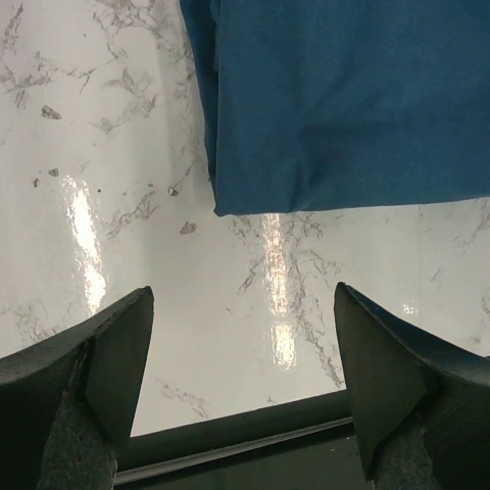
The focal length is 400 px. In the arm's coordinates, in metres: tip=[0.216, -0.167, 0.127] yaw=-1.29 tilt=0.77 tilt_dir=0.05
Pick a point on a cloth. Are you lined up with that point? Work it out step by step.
Cloth: at (341, 102)
Spot straight below the gripper: (204, 252)
Gap right in the picture ≈ 0.079 m
Gap up in the picture ≈ 0.092 m
Picture right, in the arm's axes = (cos(yaw), sin(yaw)) = (cos(-1.29), sin(-1.29)) = (0.277, -0.961)
Picture up, in the arm's axes = (-sin(yaw), cos(yaw)) = (0.961, 0.277)
Move = gap right · picture right + gap up · picture up = 0.079 · (0.277, -0.961) + 0.092 · (0.961, 0.277) = (0.110, -0.050) m
Target = tip + move = (0.216, -0.167) + (0.110, -0.050) = (0.326, -0.217) m
Distance to move = √(0.110² + (-0.050)²) = 0.121 m
Lined up (within 0.02 m)? 0.121 ≥ 0.02, so no
